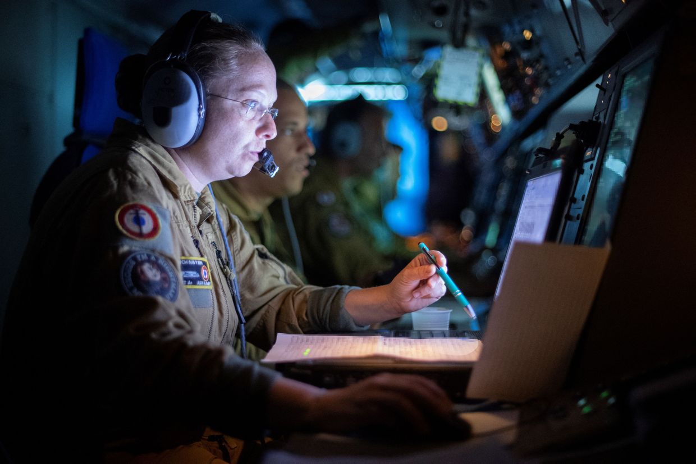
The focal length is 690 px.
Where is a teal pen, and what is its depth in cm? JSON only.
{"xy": [449, 283], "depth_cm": 91.1}
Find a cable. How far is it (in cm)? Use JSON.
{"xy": [233, 283], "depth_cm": 97.2}
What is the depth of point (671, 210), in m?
0.678
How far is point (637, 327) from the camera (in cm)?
68.9
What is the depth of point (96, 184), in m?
0.752
